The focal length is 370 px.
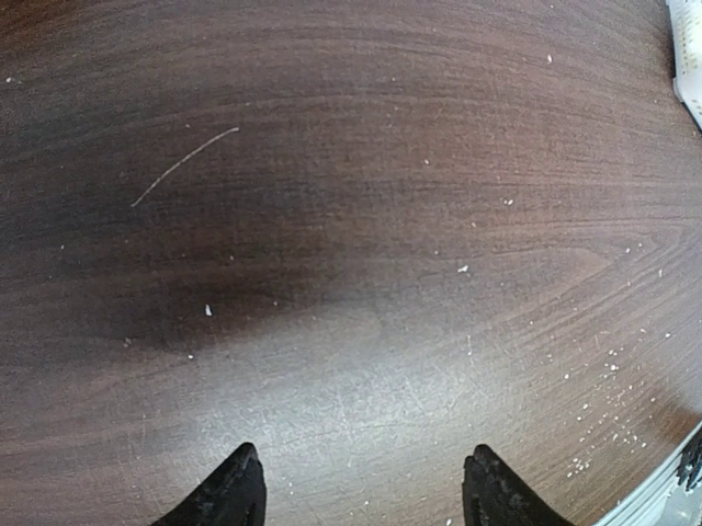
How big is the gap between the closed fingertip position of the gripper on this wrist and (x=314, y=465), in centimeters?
8.4

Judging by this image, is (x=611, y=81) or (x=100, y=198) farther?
(x=611, y=81)

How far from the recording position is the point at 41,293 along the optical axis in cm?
11.8

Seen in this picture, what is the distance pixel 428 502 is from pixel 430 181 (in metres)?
0.180

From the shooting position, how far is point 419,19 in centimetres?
16.4

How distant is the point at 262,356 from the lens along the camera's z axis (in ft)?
0.499

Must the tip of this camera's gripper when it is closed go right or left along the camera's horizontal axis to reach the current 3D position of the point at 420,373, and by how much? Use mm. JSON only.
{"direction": "right", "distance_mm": 29}

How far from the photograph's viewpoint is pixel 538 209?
19.5cm

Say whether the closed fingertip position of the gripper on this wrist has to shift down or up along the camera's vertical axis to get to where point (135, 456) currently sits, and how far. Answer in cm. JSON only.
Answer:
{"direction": "down", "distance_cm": 3.1}

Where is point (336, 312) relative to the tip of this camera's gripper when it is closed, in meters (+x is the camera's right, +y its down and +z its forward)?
(-0.012, -0.036, 0.068)

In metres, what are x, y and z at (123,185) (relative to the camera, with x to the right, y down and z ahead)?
(-0.098, -0.036, 0.128)

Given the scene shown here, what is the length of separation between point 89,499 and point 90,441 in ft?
0.122

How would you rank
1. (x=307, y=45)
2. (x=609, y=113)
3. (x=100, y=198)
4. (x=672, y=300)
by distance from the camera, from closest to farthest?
1. (x=100, y=198)
2. (x=307, y=45)
3. (x=609, y=113)
4. (x=672, y=300)

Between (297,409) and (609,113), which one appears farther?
(609,113)

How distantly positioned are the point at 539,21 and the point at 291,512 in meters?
0.336

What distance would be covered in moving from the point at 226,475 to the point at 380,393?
0.349ft

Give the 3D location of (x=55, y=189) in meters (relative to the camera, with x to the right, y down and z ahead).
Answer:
(-0.130, -0.036, 0.117)

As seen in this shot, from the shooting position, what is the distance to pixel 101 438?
0.425ft

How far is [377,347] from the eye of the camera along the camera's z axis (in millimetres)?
169

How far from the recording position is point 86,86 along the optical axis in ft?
0.383

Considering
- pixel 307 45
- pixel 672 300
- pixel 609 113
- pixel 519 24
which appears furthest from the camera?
pixel 672 300

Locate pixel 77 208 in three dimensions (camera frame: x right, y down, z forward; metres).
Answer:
(-0.118, -0.027, 0.122)

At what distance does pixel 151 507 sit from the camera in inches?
5.42

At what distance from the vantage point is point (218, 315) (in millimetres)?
145

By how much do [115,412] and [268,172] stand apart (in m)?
0.127

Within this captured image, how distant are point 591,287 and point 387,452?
0.557 feet

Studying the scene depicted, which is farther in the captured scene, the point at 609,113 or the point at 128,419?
the point at 609,113
